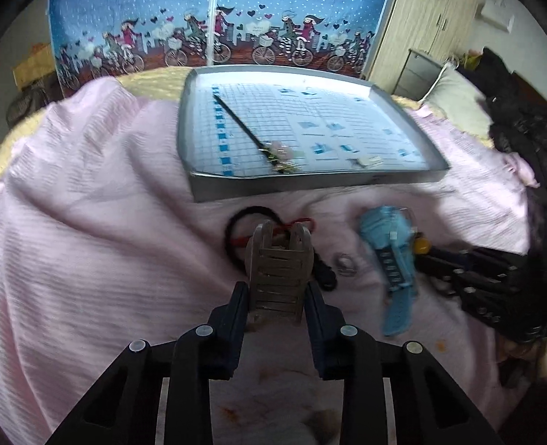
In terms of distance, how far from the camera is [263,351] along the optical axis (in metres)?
0.121

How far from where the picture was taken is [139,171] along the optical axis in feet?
0.546

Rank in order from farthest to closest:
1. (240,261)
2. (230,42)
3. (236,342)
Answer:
1. (230,42)
2. (240,261)
3. (236,342)

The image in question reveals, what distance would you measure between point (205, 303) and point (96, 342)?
0.081m

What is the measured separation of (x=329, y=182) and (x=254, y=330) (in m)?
0.142

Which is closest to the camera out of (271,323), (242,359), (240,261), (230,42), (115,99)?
(242,359)

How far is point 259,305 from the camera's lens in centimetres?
11.3

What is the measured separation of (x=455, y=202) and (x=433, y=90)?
755 millimetres

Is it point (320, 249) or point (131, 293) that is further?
point (320, 249)

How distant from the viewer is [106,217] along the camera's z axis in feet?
0.460

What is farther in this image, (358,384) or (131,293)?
(131,293)

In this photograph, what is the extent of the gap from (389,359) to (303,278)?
62mm

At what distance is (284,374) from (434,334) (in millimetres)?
121

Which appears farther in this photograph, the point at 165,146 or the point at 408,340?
the point at 165,146

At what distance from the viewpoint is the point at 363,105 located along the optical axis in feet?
1.137

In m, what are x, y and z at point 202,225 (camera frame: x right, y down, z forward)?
(-0.055, 0.002, 0.170)

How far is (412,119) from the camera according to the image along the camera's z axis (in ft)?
1.005

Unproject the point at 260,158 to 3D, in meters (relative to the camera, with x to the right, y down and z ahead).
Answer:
(-0.013, -0.066, 0.225)

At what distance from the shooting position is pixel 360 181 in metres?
0.212

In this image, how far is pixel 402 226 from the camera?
17.5 cm

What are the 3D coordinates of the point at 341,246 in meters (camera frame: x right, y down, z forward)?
(0.057, 0.019, 0.180)

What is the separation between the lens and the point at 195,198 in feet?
0.590

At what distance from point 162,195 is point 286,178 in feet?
0.336
